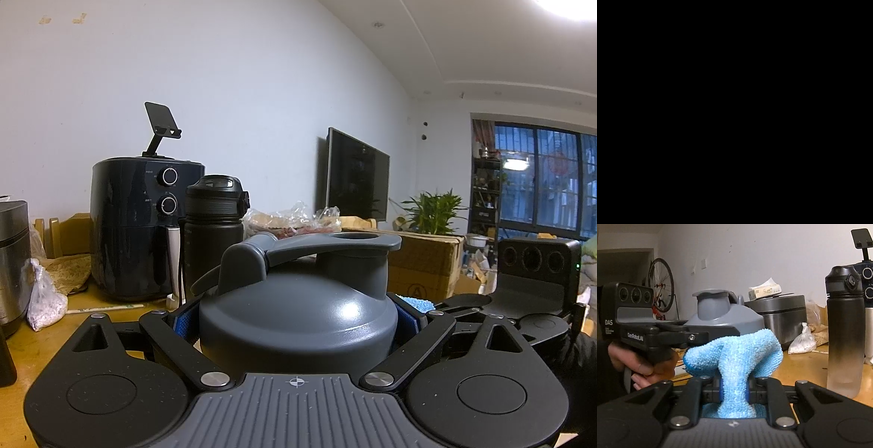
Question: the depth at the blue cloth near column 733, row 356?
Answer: around 11.0 centimeters

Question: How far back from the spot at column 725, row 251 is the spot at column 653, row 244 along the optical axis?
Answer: around 104.4 centimeters

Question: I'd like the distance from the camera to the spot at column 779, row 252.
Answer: around 106.0 centimeters

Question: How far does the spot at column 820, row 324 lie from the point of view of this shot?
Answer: around 75.8 centimeters

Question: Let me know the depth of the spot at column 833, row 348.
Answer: around 28.9 centimeters

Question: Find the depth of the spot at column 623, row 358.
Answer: around 19.7 centimeters

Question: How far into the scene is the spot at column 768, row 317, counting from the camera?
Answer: around 62.9 centimeters

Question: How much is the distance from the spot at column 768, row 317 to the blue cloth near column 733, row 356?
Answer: around 53.9 centimeters

